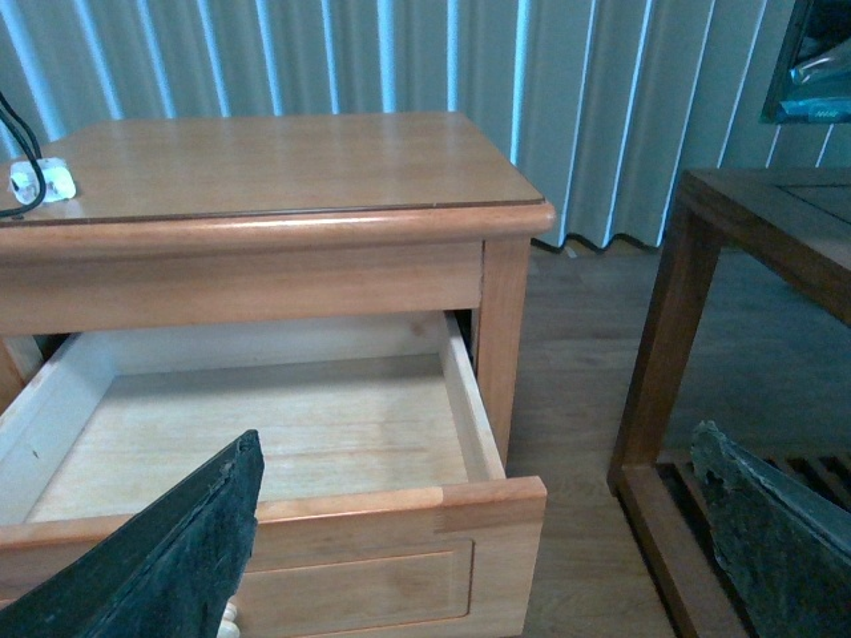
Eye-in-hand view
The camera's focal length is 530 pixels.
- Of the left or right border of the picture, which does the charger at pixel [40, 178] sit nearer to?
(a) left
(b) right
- a
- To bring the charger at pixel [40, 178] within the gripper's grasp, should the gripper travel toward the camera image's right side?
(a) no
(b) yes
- a
